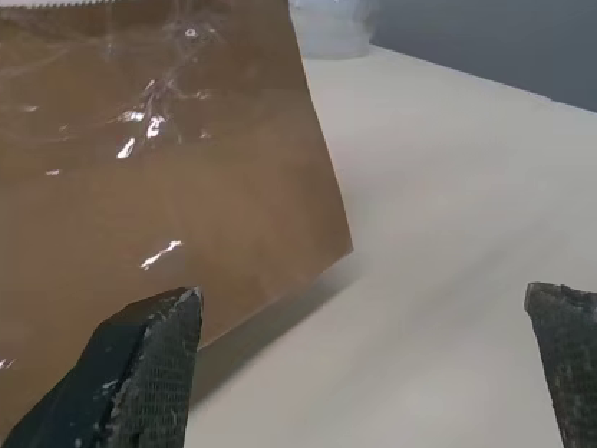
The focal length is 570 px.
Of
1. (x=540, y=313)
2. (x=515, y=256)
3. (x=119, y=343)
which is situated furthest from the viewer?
(x=515, y=256)

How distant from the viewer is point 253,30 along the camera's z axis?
0.237 meters

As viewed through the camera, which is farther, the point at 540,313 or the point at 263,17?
the point at 263,17

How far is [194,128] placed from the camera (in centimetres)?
21.6

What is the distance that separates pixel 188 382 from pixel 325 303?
19.0 centimetres

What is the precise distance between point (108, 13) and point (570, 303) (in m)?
0.171

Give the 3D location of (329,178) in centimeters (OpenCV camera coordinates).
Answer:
(1.5, -2.1, 26.7)

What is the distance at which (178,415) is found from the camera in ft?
0.286

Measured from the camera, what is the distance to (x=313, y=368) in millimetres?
242

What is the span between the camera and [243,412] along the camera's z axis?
8.57 inches

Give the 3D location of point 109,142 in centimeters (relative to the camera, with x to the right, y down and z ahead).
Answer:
(-6.3, -2.7, 19.3)

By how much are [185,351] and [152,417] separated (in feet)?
0.067

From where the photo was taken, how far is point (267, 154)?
0.240m

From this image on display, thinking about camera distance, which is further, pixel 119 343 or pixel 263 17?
pixel 263 17

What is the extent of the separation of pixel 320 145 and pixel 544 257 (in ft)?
0.557

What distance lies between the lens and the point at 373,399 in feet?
0.747

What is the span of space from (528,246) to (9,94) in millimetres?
298

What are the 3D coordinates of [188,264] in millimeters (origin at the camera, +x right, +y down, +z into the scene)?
(-39, 15, 206)

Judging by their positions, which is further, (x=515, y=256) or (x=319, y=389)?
(x=515, y=256)

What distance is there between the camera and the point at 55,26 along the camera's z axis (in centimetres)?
18.0

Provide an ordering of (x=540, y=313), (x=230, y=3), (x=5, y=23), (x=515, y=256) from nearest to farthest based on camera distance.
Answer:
1. (x=540, y=313)
2. (x=5, y=23)
3. (x=230, y=3)
4. (x=515, y=256)

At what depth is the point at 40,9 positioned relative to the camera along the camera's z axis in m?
0.176

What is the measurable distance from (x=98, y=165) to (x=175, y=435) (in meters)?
0.125
